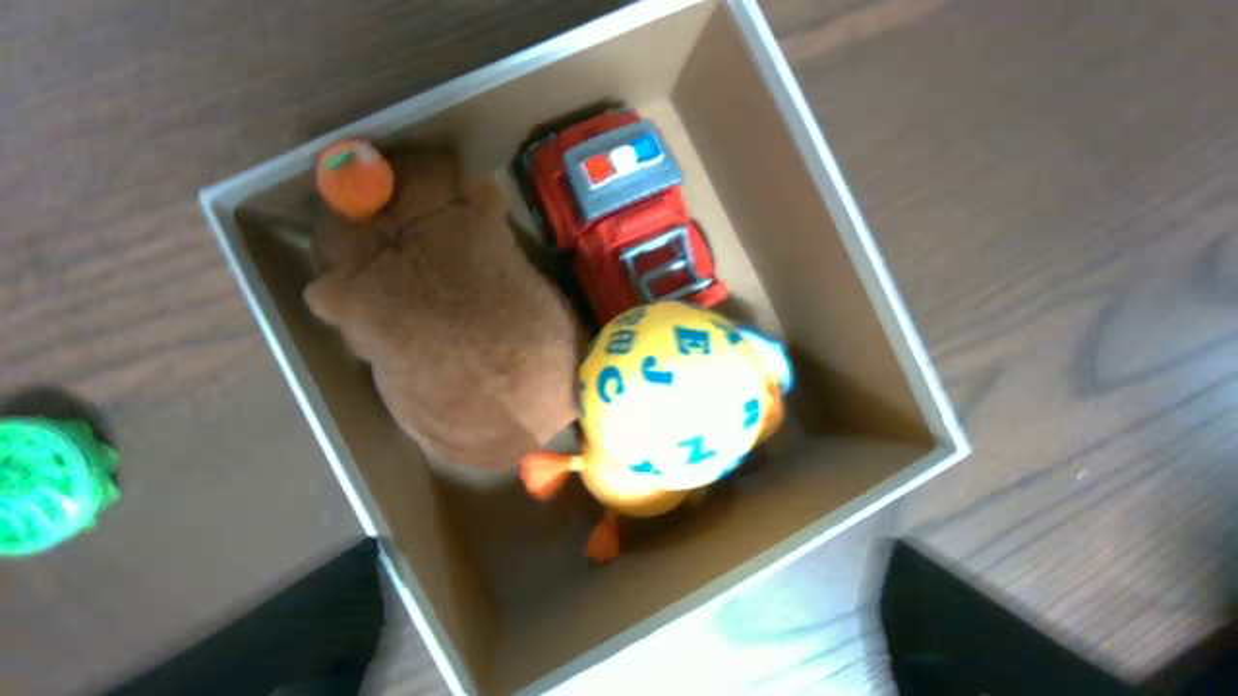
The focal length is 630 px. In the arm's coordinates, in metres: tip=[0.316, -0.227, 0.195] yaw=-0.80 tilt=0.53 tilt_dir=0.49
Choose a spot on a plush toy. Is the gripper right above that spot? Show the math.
Plush toy: pixel (685, 376)
Going straight down, the gripper lands at: (556, 451)
Error right in the image ≈ 0.036 m
Error up in the image ≈ 0.030 m
Image right, in the arm's axes = (cos(yaw), sin(yaw)) = (cos(-0.80), sin(-0.80)) = (0.697, -0.717)
Image up, in the arm's axes = (-sin(yaw), cos(yaw)) = (0.717, 0.697)
Move = error right · image right + error up · image up = 0.036 · (0.697, -0.717) + 0.030 · (0.717, 0.697) = (0.047, -0.005) m
Target = tip + move = (0.316, -0.227) + (0.047, -0.005) = (0.363, -0.232) m
Distance to move = √(0.047² + (-0.005)²) = 0.047 m
Lined up (within 0.02 m)? 0.047 ≥ 0.02, so no
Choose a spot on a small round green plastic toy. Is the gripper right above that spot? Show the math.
Small round green plastic toy: pixel (58, 464)
Going straight down, the gripper lands at: (556, 451)
Error right in the image ≈ -0.192 m
Error up in the image ≈ -0.007 m
Image right, in the arm's axes = (cos(yaw), sin(yaw)) = (cos(-0.80), sin(-0.80)) = (0.697, -0.717)
Image up, in the arm's axes = (-sin(yaw), cos(yaw)) = (0.717, 0.697)
Move = error right · image right + error up · image up = -0.192 · (0.697, -0.717) + (-0.007) · (0.717, 0.697) = (-0.139, 0.133) m
Target = tip + move = (0.316, -0.227) + (-0.139, 0.133) = (0.177, -0.094) m
Distance to move = √((-0.139)² + 0.133²) = 0.192 m
Lined up (within 0.02 m)? 0.192 ≥ 0.02, so no
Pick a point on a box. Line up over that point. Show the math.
Box: pixel (523, 615)
Going straight down, the gripper lands at: (556, 451)
Error right in the image ≈ -0.012 m
Error up in the image ≈ -0.072 m
Image right, in the arm's axes = (cos(yaw), sin(yaw)) = (cos(-0.80), sin(-0.80)) = (0.697, -0.717)
Image up, in the arm's axes = (-sin(yaw), cos(yaw)) = (0.717, 0.697)
Move = error right · image right + error up · image up = -0.012 · (0.697, -0.717) + (-0.072) · (0.717, 0.697) = (-0.060, -0.042) m
Target = tip + move = (0.316, -0.227) + (-0.060, -0.042) = (0.256, -0.269) m
Distance to move = √((-0.060)² + (-0.042)²) = 0.073 m
Lined up before the move (within 0.02 m)? 0.073 ≥ 0.02, so no
